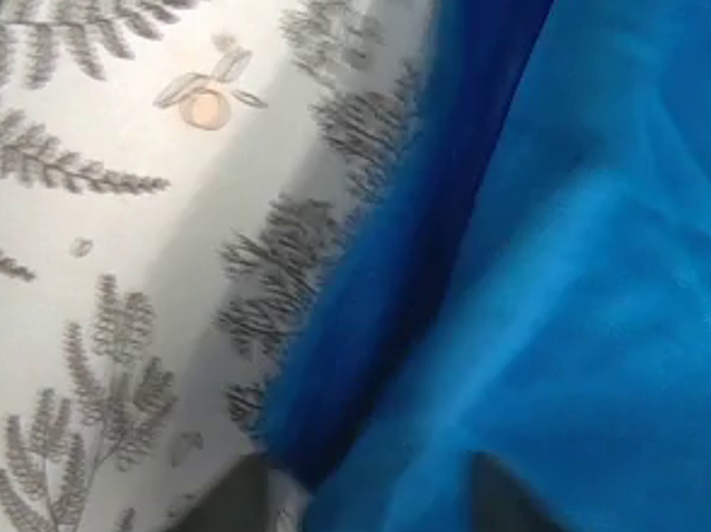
The spot at pixel (81, 177) has a depth from the camera of 6.6 in.
The direct distance between the spot at pixel (81, 177) and the spot at pixel (129, 61) works out to 0.9 in.
The segment joining the spot at pixel (1, 71) and the spot at pixel (272, 27) has a length of 1.9 in.
A string stretched from the spot at pixel (620, 1) to the spot at pixel (516, 327) would measure 2.7 in.
The distance between the lens and the spot at pixel (129, 61) is 6.8 in.
The distance from the camera to the spot at pixel (465, 182) is 7.1 in.
The distance between the camera and the spot at pixel (516, 327) comes out to 6.8 in.
From the viewpoint of this photo, the spot at pixel (620, 1) is 7.5 in away.
